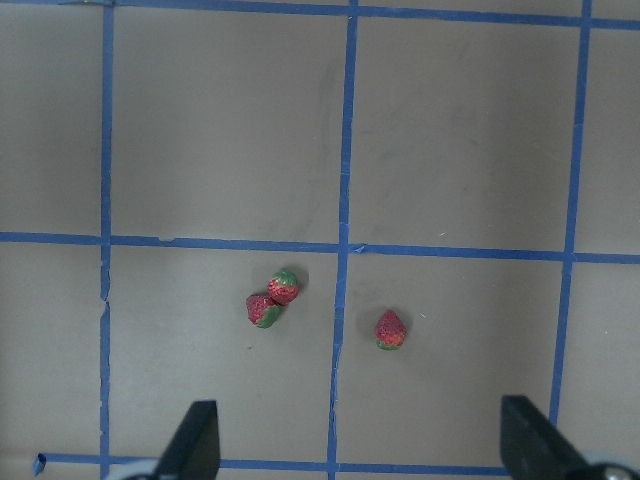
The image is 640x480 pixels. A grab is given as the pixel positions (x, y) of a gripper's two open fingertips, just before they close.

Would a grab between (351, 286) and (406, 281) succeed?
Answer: No

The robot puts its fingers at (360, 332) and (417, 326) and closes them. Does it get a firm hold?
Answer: Yes

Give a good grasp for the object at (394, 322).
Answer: [[365, 342], [410, 316]]

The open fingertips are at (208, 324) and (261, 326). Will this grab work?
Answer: No

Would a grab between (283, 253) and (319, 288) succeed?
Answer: No

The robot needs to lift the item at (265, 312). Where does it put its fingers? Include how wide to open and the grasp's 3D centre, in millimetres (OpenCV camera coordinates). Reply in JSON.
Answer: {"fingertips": [[257, 279], [292, 314]], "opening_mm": 51, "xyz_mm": [-48, 57, 476]}

